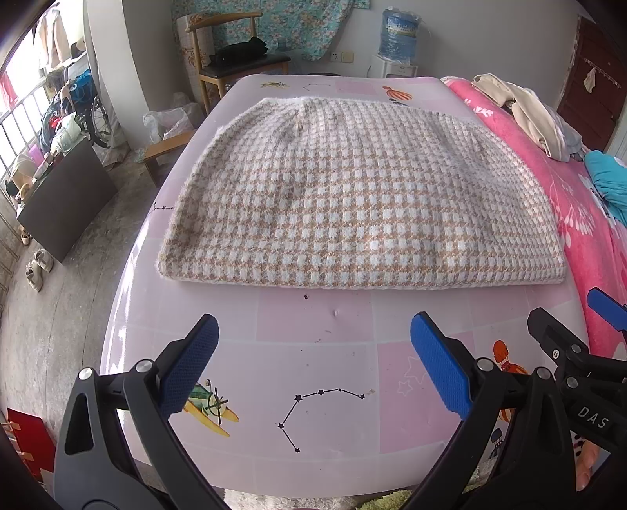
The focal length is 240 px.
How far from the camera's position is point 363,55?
1.30 metres

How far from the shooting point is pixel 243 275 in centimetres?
18.9

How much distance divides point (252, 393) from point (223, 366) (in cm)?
3.2

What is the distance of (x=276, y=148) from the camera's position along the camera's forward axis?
0.769ft

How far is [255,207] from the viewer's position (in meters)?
0.21

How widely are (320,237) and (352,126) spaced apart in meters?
0.15

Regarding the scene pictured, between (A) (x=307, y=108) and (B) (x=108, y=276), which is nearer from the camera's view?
(A) (x=307, y=108)

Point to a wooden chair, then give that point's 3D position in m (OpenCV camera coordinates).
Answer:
[269, 61], at (-0.220, -0.916, 0.885)

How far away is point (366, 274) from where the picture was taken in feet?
0.60

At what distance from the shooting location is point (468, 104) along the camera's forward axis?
448 mm

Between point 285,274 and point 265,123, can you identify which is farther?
point 265,123

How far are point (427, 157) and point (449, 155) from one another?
0.03 metres

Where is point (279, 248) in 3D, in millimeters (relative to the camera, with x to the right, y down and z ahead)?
(-29, -2, 197)

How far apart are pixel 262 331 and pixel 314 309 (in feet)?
0.15

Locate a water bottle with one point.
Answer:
[398,33]

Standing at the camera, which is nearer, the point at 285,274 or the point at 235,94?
the point at 285,274

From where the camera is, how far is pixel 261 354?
177 mm

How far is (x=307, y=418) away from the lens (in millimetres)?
152

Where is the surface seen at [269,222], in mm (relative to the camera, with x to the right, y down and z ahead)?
(-40, -26, 212)
